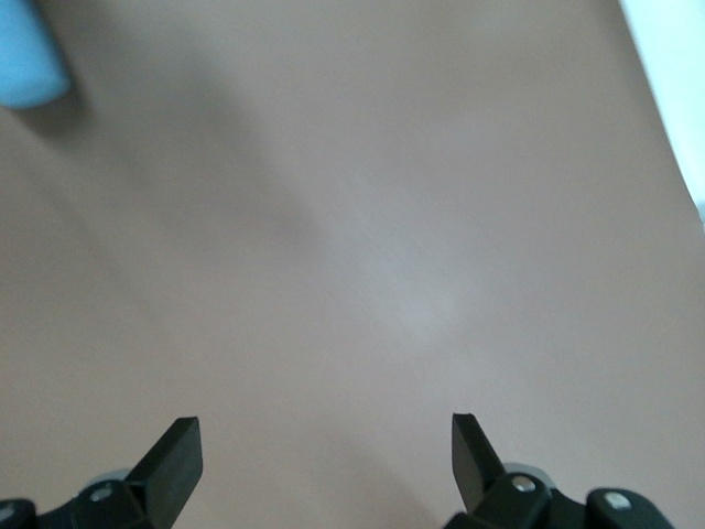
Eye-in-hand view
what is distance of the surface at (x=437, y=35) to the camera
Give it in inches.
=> 15.5 in
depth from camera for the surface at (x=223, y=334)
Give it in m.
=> 0.433 m
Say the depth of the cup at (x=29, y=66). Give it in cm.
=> 33.3 cm
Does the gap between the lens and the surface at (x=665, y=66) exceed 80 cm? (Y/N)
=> N
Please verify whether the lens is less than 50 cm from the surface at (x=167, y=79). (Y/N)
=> Y
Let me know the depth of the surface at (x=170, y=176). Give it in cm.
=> 39.4 cm
